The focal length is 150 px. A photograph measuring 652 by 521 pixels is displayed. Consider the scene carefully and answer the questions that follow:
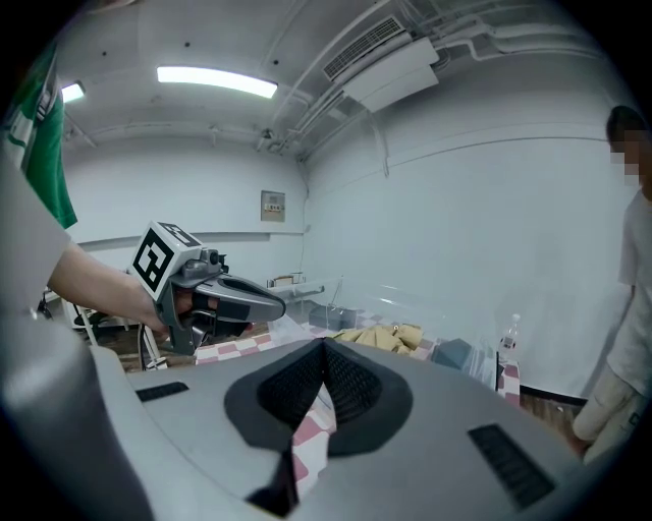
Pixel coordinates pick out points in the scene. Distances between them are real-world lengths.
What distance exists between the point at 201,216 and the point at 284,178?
63.36 inches

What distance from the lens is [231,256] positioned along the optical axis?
237.4cm

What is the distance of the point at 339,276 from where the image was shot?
7.739ft

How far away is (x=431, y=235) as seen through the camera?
4.239 feet

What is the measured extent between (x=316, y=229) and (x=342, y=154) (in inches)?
52.41

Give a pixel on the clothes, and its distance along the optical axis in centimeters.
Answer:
(382, 336), 39.1 centimeters

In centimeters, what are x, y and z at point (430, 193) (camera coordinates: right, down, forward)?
(100.3, -67.3, 124.1)

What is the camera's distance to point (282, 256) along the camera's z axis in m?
2.864

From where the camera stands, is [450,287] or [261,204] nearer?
[450,287]

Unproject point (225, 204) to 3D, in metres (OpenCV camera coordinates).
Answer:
(-1.630, -0.972, 2.153)

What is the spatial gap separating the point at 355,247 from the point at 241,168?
91.21 inches

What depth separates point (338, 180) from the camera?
2.199 meters

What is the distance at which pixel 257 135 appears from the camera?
1922 millimetres

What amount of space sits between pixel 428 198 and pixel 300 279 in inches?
100.26

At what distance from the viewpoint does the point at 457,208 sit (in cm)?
106.1

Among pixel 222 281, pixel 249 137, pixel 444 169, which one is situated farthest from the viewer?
pixel 249 137

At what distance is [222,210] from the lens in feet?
7.015

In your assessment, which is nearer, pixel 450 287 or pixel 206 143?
pixel 450 287
